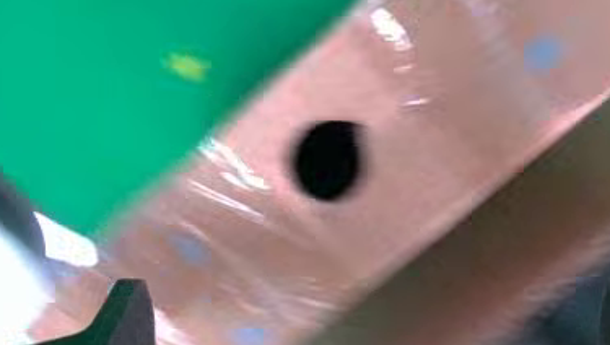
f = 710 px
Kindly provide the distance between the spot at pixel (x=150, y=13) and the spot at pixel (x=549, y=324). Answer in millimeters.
291 millimeters
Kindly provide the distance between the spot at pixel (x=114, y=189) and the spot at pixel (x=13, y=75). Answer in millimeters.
90 millimeters
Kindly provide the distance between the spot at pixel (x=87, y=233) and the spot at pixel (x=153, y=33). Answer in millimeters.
140 millimeters
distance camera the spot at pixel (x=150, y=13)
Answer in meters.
0.426 meters
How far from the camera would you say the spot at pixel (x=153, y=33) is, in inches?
16.9 inches
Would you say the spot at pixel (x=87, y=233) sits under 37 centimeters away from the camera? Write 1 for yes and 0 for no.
0
